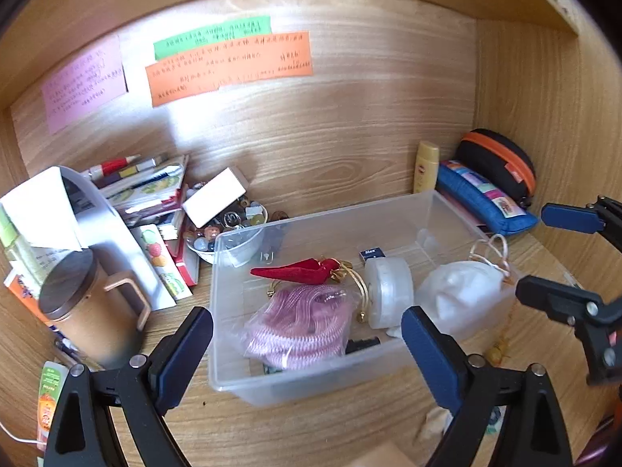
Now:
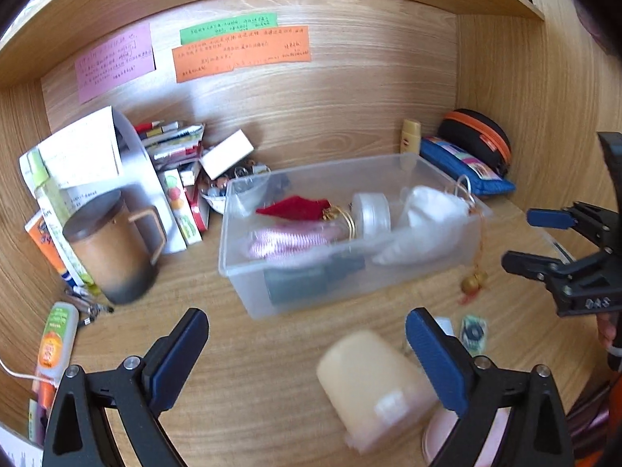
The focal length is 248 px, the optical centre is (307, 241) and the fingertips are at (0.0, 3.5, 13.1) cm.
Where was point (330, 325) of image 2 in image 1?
[339, 414]
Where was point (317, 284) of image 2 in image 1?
[325, 376]
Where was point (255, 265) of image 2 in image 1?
[253, 381]
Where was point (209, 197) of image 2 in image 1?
[196, 249]
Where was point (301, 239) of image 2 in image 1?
[306, 340]
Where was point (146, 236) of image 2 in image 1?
[129, 299]
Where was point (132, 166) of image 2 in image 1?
[100, 225]
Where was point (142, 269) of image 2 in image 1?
[129, 338]
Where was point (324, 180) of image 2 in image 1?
[329, 227]
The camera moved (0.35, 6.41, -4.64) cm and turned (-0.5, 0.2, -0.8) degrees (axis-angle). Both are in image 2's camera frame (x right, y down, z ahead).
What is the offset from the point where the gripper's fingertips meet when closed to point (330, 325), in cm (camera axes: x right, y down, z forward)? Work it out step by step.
In image 1: (339, 414)
Lens distortion: too large to triangulate
Depth by eye ≈ 21.2 cm
Right of the camera ≈ 2.0 cm
Down from the camera ≈ 7.5 cm
From the fingertips = (right, down, depth) - fingertips = (2.0, 7.5, 21.2) - (0.0, 3.5, 13.1) = (2.0, 4.0, 8.1) cm
Between the fingers? no
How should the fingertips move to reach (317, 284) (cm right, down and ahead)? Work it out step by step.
In image 1: (325, 376)
Lens distortion: too large to triangulate
Depth by eye ≈ 20.7 cm
Right of the camera = (x - centre x) * depth / focal length = (317 - 307) * 20.7 / 248 = 0.8 cm
Down from the camera = (y - centre y) * depth / focal length = (284 - 241) * 20.7 / 248 = 3.6 cm
From the fingertips = (right, down, depth) - fingertips = (0.8, 3.6, 20.7) - (0.0, 3.5, 13.1) = (0.8, 0.1, 7.6) cm
Between the fingers? no
